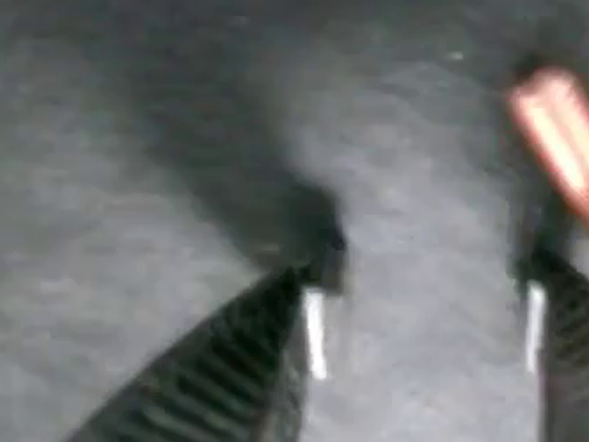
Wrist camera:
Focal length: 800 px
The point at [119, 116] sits 12.9 cm from the camera.
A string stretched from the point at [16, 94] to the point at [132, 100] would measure 1.7 cm.
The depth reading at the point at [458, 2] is 11.7 cm.
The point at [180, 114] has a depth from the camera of 12.9 cm.
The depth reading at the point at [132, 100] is 12.8 cm.
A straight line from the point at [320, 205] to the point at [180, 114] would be 2.7 cm long.
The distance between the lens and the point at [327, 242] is 13.9 cm.
